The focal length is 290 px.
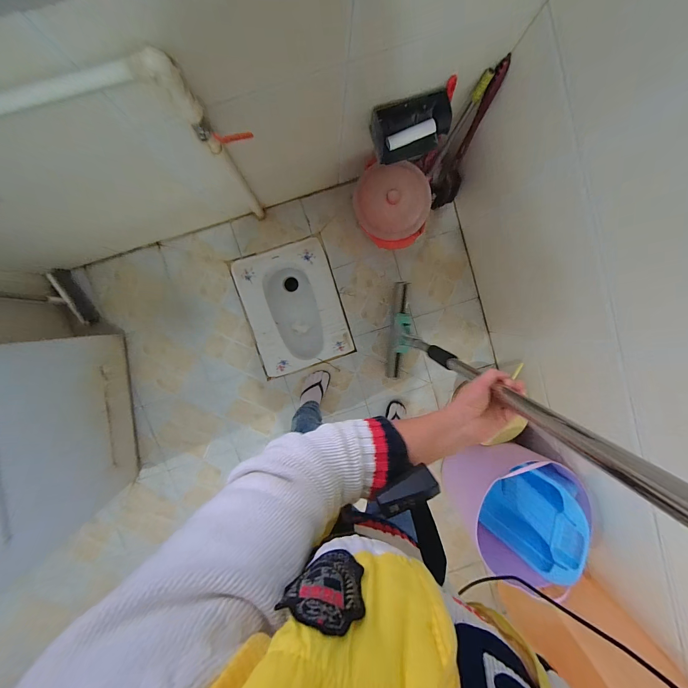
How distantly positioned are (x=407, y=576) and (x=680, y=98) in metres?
0.79

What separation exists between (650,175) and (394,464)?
2.359 feet

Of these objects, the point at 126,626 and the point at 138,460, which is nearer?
the point at 126,626

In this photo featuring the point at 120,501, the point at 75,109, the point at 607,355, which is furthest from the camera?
the point at 120,501

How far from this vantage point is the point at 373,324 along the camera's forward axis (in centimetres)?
124.2

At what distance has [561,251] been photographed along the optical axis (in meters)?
0.81

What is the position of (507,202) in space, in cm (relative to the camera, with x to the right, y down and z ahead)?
(52.4, -45.3, 94.2)

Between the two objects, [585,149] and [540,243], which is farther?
[540,243]

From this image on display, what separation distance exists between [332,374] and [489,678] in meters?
1.05

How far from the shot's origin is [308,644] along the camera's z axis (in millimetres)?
137

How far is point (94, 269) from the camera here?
1103mm

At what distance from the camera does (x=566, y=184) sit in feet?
2.37

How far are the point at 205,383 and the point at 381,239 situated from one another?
0.93 metres

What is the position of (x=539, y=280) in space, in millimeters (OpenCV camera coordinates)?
(619, -201, 931)

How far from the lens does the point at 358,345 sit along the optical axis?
4.103 ft

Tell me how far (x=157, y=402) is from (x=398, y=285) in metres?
1.08

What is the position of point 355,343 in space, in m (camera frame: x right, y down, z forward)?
(0.047, -0.001, 1.248)

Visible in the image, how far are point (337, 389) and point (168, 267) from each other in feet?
2.75

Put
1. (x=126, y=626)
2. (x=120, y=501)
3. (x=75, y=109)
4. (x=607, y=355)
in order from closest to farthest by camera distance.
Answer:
(x=126, y=626)
(x=607, y=355)
(x=75, y=109)
(x=120, y=501)

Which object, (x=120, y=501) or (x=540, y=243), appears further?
(x=120, y=501)

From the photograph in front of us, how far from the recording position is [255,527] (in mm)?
221

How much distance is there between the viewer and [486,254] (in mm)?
1125

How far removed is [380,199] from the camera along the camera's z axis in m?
0.96
